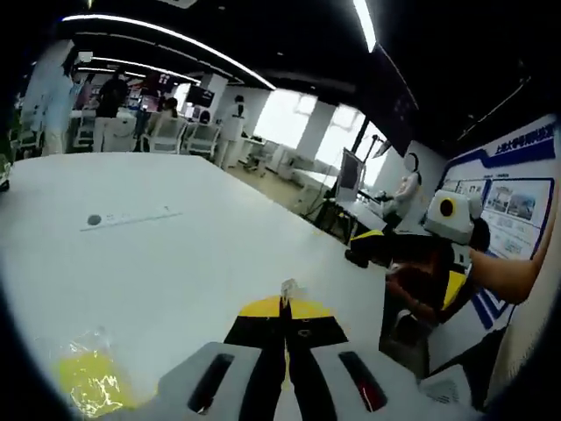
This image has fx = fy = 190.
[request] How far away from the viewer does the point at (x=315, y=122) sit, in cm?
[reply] about 468.8 centimeters
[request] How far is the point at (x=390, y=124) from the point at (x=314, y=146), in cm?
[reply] about 426.6 centimeters
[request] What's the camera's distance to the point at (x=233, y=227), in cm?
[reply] about 49.7 centimeters
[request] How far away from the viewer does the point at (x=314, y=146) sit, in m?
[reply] about 4.786 meters
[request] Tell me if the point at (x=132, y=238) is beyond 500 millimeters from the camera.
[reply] no
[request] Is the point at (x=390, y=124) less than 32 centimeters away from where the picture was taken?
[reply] no
